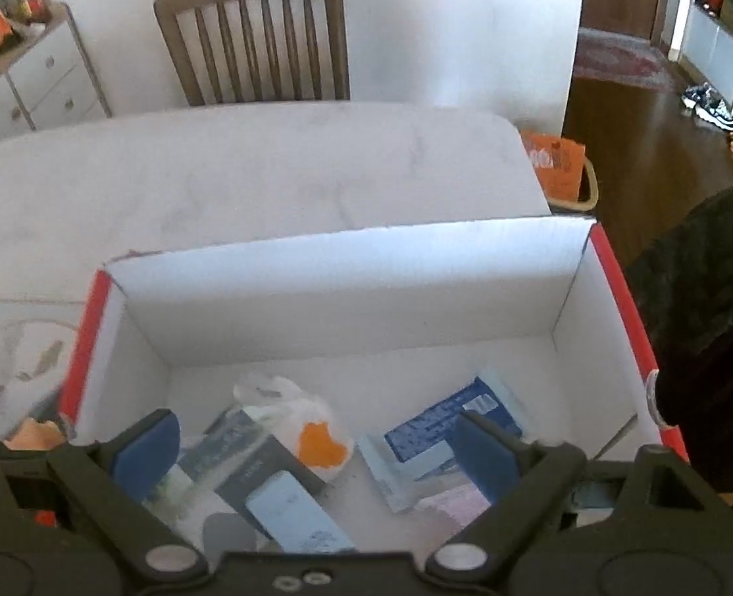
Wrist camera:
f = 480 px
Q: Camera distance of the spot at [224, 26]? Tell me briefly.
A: Maybe 0.972 m.
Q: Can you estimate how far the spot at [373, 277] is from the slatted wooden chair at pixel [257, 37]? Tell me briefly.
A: I get 0.985 m.
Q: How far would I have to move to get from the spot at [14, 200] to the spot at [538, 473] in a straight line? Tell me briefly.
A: Roughly 0.637 m.
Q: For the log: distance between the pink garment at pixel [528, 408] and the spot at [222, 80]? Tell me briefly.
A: I can't spot any pink garment.
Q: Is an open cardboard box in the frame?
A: yep
